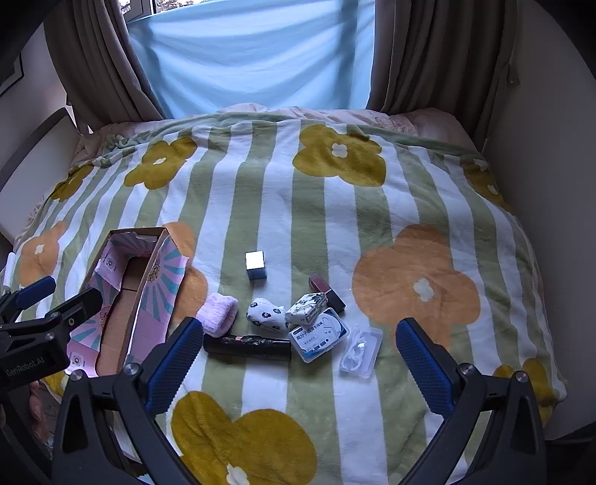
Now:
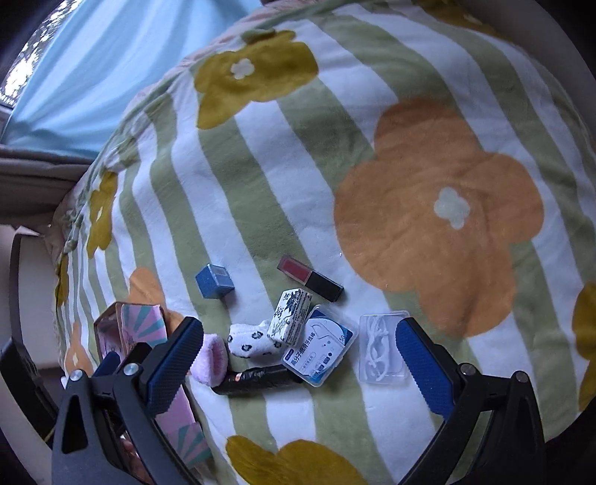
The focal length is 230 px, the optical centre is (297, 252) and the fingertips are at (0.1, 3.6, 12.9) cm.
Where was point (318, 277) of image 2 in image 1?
[334, 294]
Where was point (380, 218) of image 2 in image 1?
[381, 280]
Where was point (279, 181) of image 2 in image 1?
[333, 232]
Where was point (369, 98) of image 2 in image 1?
[405, 214]
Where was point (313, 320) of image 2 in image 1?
[325, 314]
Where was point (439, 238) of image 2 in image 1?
[412, 301]
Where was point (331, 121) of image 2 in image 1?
[379, 215]
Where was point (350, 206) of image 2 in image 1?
[367, 266]
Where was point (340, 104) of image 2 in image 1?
[388, 209]
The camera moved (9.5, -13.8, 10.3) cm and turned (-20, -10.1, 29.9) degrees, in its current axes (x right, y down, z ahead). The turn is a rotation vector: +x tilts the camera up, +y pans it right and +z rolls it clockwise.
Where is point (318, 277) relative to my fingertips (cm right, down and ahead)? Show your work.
Match in image 1: (334, 294)
Lens distortion: small
With the camera's turn undone = (334, 294) rotated by (20, 10.1, -29.9) degrees = (373, 180)
Parallax in y = 180 − 277 = -97 px
Pixels from centre = 180 − 252 = -72 px
Depth = (focal length × move down − pixels from centre × move ahead) / parallax = (230 × (-13.8) − (-72) × 10.3) / (-97) = (-3174 − (-741.6)) / (-97) = -2432.4 / (-97) = 25.1 cm
Right of the camera = (x − centre x) × depth / focal length = (318 − 297) × 25.1 / 230 = 2.3 cm
Down from the camera = (y − centre y) × depth / focal length = (277 − 252) × 25.1 / 230 = 2.7 cm
From the fingertips = (right, down, depth) − fingertips = (2.3, 2.7, 25.1) − (0.1, 3.6, 12.9) = (2.2, -0.9, 12.2) cm
If I closed now, would that point be between the fingertips? no
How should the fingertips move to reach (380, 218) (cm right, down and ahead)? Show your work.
Match in image 1: (381, 280)
Lens distortion: small
With the camera's turn undone = (381, 280) rotated by (20, 10.1, -29.9) degrees = (416, 136)
Parallax in y = 136 − 218 = -82 px
Pixels from centre = 136 − 252 = -116 px
Depth = (focal length × move down − pixels from centre × move ahead) / parallax = (230 × (-13.8) − (-116) × 10.3) / (-82) = (-3174 − (-1194.8)) / (-82) = -1979.2 / (-82) = 24.1 cm
Right of the camera ≈ 9.2 cm
Down from the camera ≈ -3.7 cm
From the fingertips = (right, down, depth) − fingertips = (9.2, -3.7, 24.1) − (0.1, 3.6, 12.9) = (9.1, -7.3, 11.2) cm
If I closed now, would that point be between the fingertips? no
